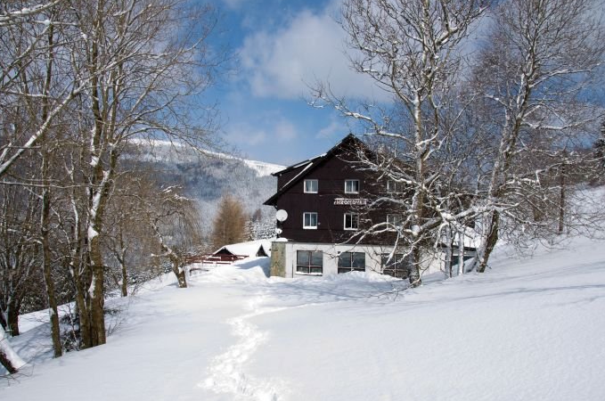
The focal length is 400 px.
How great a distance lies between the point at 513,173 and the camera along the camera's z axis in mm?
12327

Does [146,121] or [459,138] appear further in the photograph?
[459,138]

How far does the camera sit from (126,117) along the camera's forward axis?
32.9 feet

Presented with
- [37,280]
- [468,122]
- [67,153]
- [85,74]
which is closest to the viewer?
[85,74]

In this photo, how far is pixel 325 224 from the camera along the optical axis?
2817cm

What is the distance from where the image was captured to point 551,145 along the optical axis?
12573 millimetres

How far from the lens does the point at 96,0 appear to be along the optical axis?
319 inches

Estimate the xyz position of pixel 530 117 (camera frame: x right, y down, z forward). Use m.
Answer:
(7.57, -2.76, 13.31)

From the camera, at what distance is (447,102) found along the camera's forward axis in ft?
40.6

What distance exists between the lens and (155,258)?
70.0 ft

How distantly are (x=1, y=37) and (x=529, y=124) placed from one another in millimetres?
12753

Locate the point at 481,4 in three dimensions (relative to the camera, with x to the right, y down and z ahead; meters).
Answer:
(5.03, -5.49, 11.28)

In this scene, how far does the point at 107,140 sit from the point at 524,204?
11.8 meters

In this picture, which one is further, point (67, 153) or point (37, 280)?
point (37, 280)

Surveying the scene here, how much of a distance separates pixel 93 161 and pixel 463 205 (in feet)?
39.8

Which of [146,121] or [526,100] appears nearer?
[146,121]

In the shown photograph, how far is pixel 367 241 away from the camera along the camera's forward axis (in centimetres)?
2581

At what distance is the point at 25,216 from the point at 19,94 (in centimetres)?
992

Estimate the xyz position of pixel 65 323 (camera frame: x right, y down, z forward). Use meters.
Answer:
(-8.84, 4.57, 15.01)

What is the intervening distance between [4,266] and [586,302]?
17.7m

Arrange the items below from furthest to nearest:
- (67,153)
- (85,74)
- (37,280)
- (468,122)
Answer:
(37,280)
(468,122)
(67,153)
(85,74)

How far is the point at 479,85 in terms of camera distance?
42.3 feet

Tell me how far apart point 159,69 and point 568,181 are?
12.4 m
